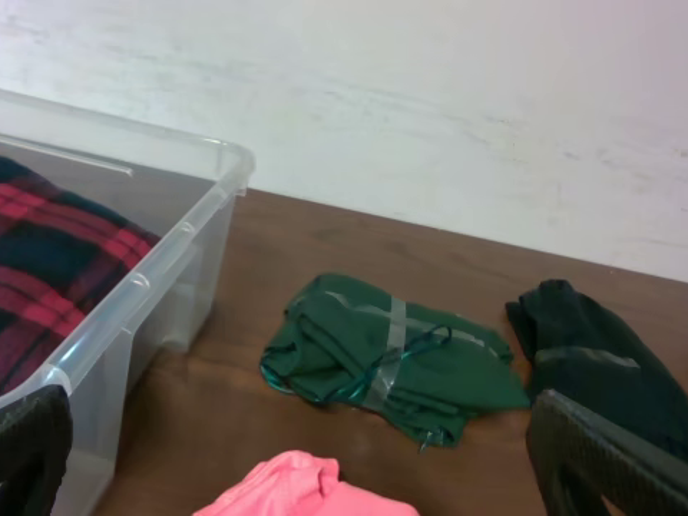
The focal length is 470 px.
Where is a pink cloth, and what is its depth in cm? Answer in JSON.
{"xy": [291, 486], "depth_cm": 23.2}
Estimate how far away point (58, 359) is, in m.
0.147
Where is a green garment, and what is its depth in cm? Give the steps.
Pixel: (326, 357)
Endpoints: (286, 322), (514, 408)
Apparent size = √((514 − 286)² + (408 − 322)²) = 244 px
Real size ≈ 16.2 cm
Depth = focal length × real size / apparent size = 470 × 16.2 / 244 = 31.2 cm
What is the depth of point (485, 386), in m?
0.307
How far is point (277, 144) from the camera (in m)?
0.592
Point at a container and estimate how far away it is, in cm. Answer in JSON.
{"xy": [164, 174], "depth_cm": 35.7}
